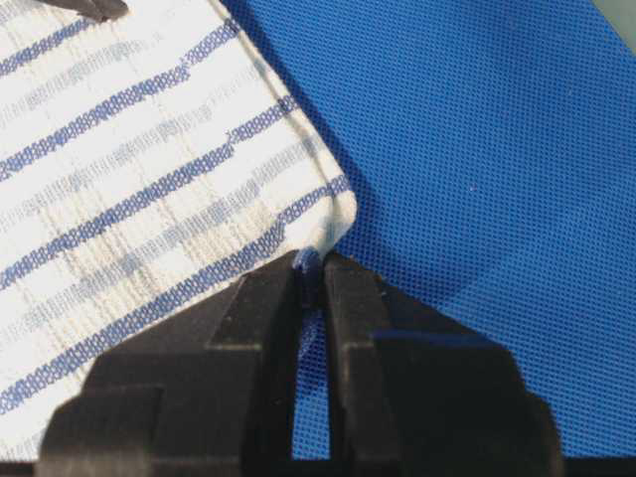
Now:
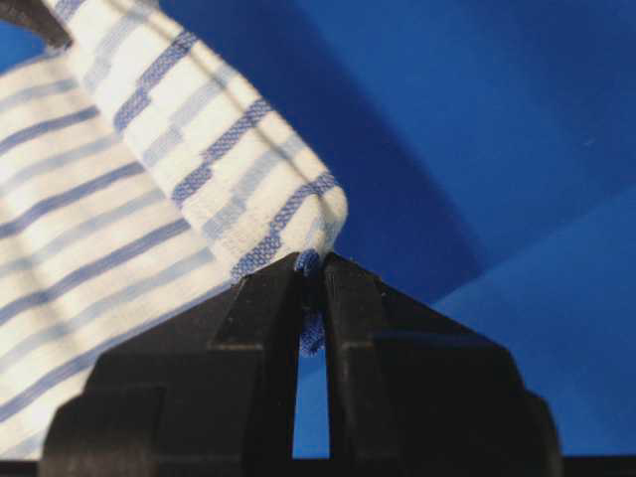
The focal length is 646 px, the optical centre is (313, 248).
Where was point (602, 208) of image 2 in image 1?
[509, 260]
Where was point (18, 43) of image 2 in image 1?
out of view
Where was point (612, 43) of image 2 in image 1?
[520, 43]
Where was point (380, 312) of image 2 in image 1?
on the gripper
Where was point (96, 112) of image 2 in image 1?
out of view
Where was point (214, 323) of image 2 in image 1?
on the gripper
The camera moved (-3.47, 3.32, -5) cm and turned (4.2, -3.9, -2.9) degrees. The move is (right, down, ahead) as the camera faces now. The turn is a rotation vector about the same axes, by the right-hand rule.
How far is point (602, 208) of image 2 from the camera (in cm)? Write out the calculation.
In image 1: (509, 260)
Lens distortion: small
Corrected for the turn = (509, 260) rotated by (-4.2, 3.9, 2.9) degrees = (557, 320)
Disparity in y = 320 - 208 = 112 px
Pixels from centre = 320 - 248 = 72 px
Depth = (focal length * move down - pixels from centre * move ahead) / disparity = (646 * 3.32 - 72 * (-5)) / 112 = (2144.72 - (-360)) / 112 = 2504.72 / 112 = 22.4 cm
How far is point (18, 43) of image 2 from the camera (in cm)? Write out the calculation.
In image 1: out of view, so can't triangulate
Estimated depth ≈ 23.6 cm
